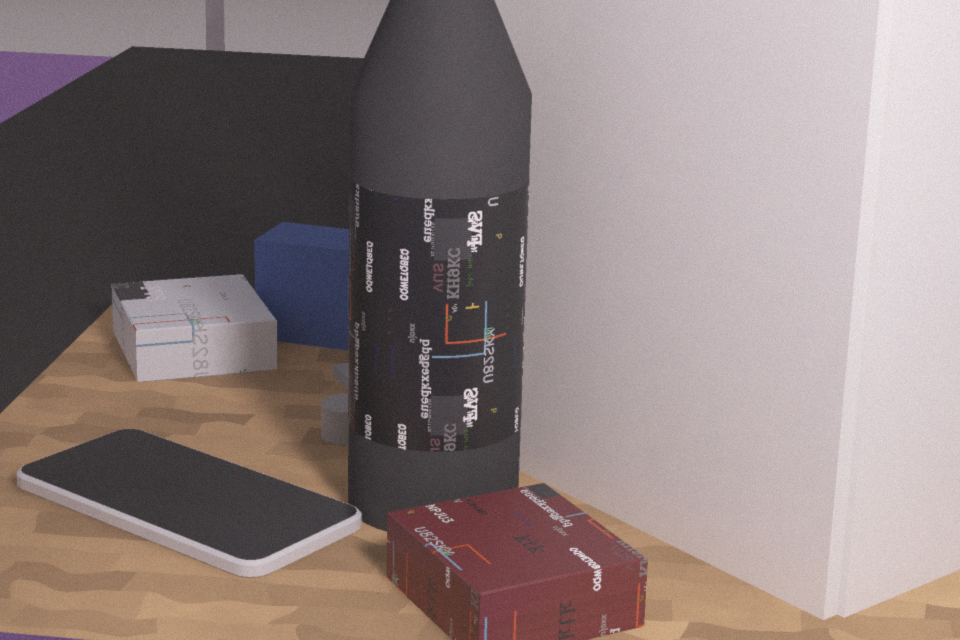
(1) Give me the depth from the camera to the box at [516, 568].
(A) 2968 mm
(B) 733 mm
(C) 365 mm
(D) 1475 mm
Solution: B
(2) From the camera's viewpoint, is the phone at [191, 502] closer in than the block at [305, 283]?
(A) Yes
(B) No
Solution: A
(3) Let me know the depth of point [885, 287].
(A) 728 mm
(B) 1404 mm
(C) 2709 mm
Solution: A
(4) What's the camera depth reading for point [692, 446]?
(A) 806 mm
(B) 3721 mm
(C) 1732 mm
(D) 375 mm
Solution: A
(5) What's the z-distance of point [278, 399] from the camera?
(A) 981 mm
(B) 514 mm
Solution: A
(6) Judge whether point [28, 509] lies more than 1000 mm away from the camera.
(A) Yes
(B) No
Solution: B
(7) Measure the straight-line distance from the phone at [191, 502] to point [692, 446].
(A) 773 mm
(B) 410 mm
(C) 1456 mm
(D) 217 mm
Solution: D
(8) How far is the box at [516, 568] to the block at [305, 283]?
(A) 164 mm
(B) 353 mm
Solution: B
